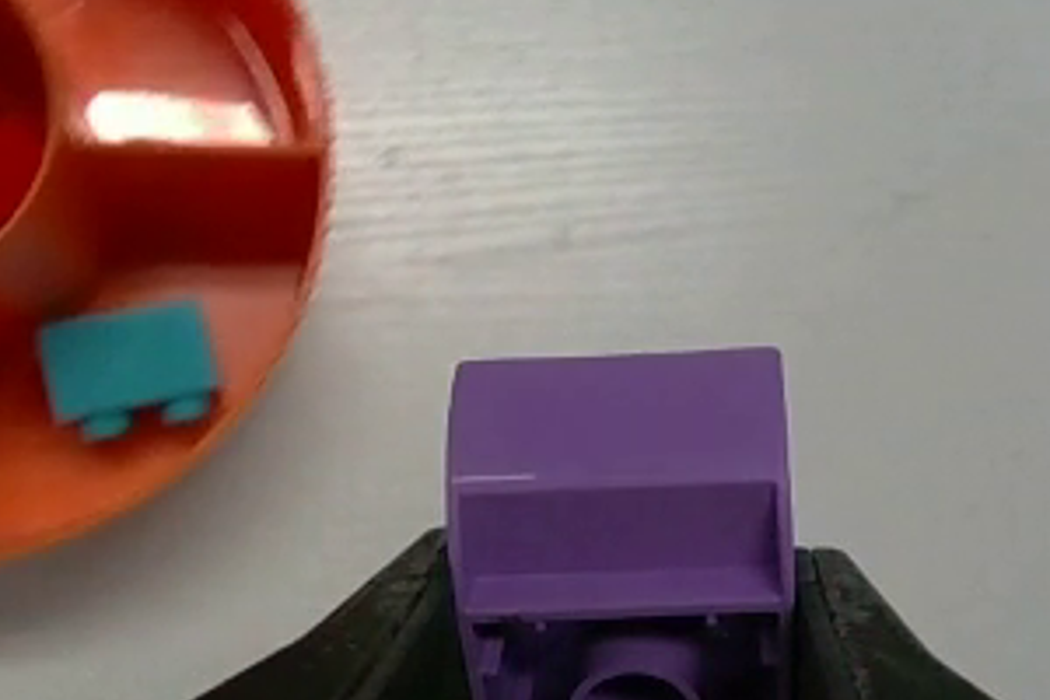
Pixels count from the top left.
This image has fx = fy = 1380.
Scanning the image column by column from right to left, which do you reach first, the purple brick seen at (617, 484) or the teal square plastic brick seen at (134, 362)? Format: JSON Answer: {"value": "the purple brick"}
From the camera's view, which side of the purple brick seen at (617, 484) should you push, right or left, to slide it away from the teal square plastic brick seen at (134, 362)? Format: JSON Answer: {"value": "left"}
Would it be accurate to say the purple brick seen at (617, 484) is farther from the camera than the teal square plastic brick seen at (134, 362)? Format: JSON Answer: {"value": "no"}
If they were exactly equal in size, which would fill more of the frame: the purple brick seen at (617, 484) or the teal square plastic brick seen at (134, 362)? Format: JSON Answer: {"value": "the purple brick"}
